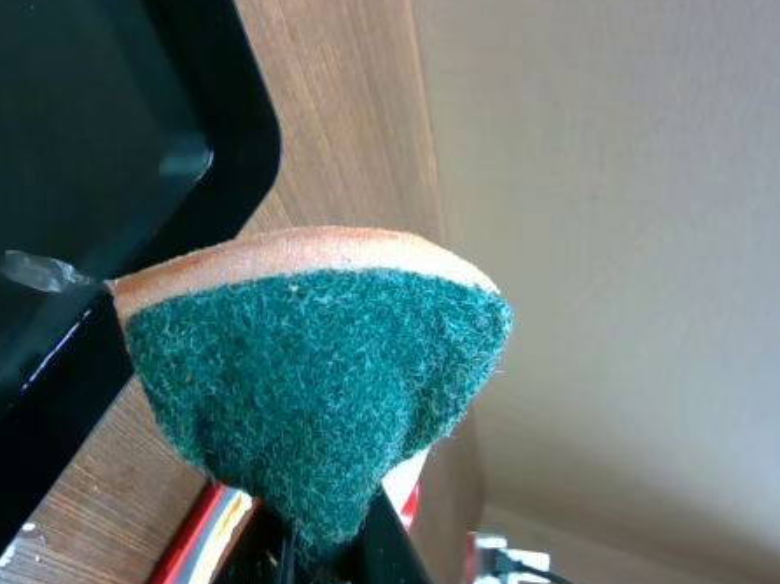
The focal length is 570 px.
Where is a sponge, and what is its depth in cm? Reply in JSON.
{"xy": [317, 336], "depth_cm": 7.4}
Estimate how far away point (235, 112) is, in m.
0.266
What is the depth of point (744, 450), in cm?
70.4
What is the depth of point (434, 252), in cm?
8.2
